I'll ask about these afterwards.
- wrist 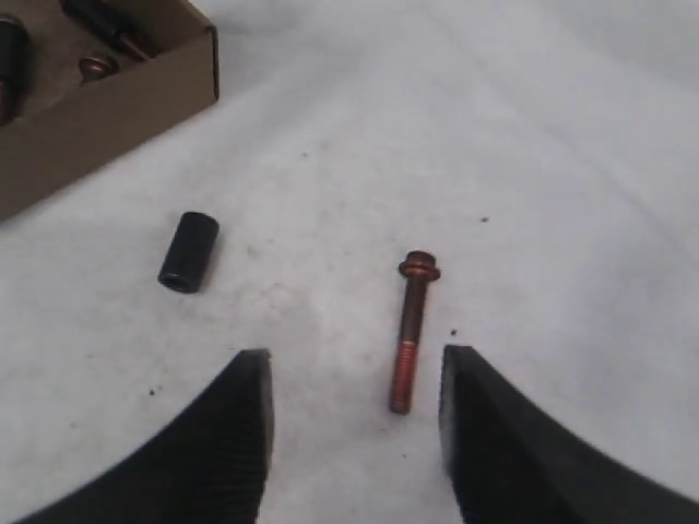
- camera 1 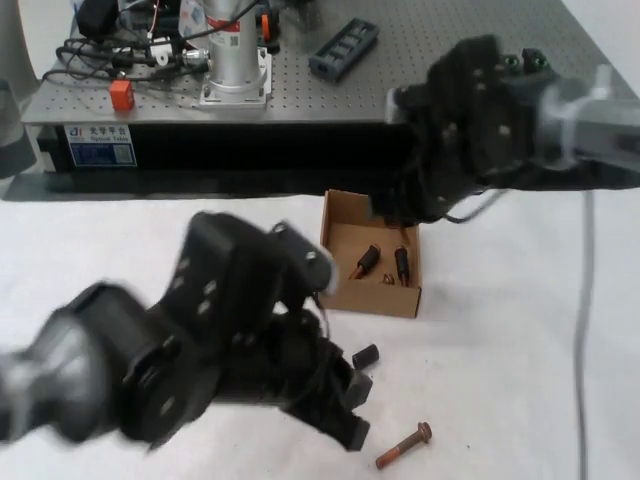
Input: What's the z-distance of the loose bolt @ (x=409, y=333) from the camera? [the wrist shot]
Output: 24.7 centimetres.
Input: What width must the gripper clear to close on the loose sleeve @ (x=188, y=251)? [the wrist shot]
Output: 1.8 centimetres.
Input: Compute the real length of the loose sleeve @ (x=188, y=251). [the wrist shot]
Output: 3.7 centimetres.
